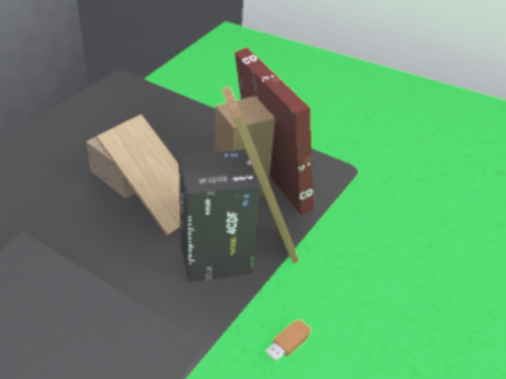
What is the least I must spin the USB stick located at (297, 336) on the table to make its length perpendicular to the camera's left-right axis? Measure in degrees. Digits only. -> 41
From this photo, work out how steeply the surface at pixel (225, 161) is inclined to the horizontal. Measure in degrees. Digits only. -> 0
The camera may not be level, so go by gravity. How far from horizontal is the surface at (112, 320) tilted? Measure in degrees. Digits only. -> 10
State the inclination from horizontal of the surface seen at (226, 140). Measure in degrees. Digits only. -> 90
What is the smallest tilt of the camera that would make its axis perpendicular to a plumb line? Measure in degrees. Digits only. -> 41
